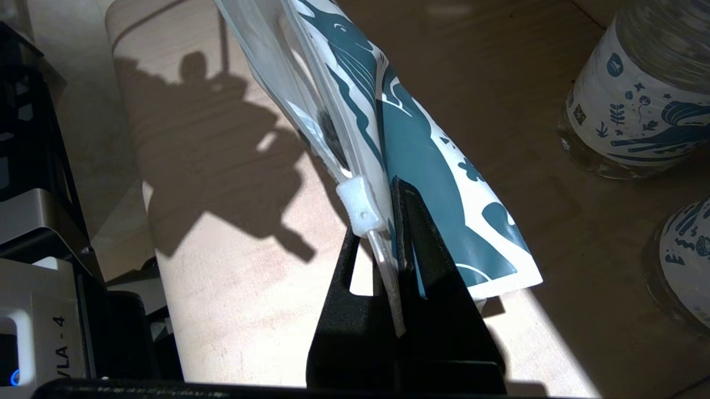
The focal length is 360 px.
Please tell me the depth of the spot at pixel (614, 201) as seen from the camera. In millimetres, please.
206
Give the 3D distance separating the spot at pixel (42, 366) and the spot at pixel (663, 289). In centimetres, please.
43.6
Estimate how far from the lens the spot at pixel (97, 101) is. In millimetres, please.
1392
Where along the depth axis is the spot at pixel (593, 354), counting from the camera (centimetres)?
17.8
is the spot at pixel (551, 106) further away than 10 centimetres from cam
Yes.
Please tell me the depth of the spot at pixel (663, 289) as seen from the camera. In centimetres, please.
17.1
